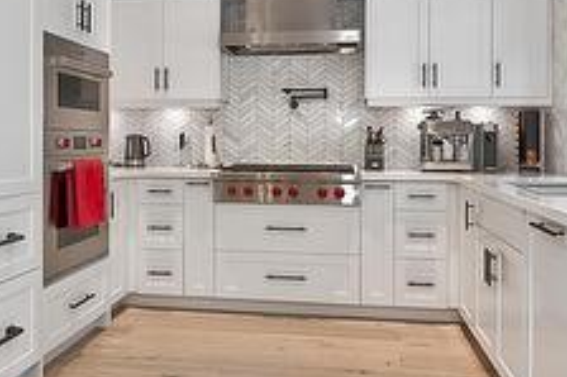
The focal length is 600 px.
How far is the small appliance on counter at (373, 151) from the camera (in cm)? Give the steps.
Edges: (375, 126), (374, 171)
Actual size ≈ 31.6 cm
Apparent size = √((375 − 374)² + (171 − 126)²) = 45 px
Depth = focal length × actual size ÷ apparent size = 600 × 31.6 ÷ 45 = 421.3 cm
